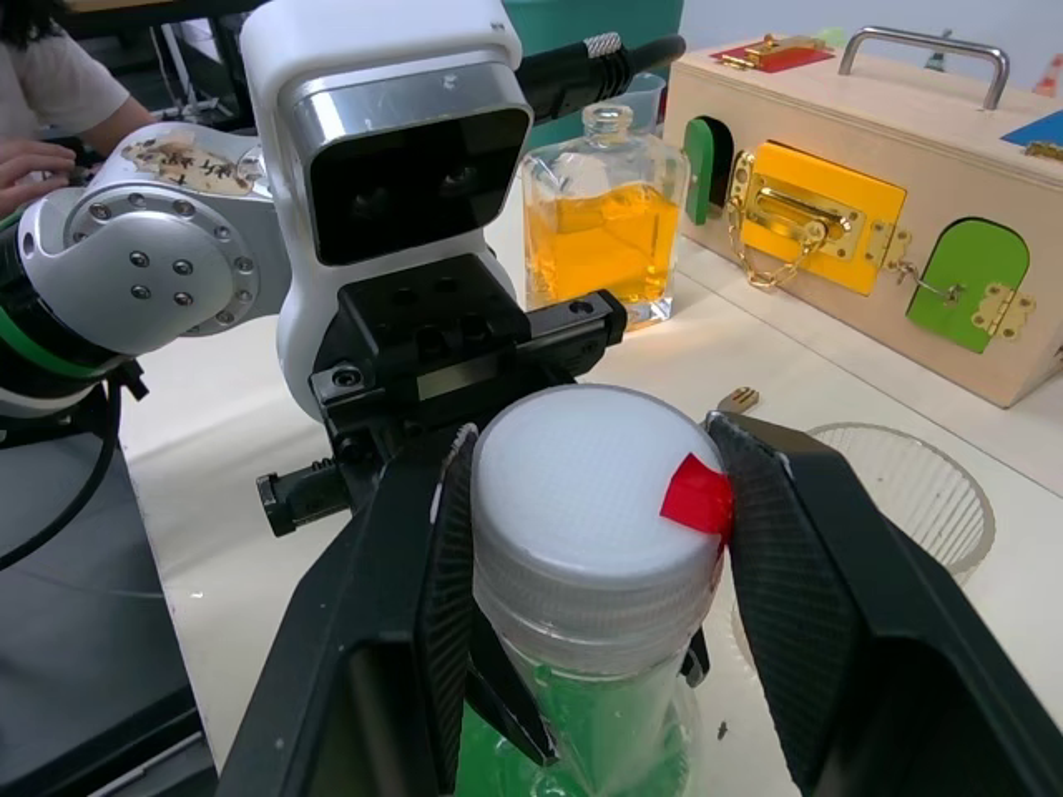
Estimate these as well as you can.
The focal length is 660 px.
1. What's the grasp width for the white cap?
A. 3.0 centimetres B. 1.4 centimetres C. 6.2 centimetres
A
2. real length of the white cap?
A. 2.1 centimetres B. 4.3 centimetres
B
3. Can you tell me which is farther away, the white cap or the thin handle at 947,45?
A. the thin handle B. the white cap
A
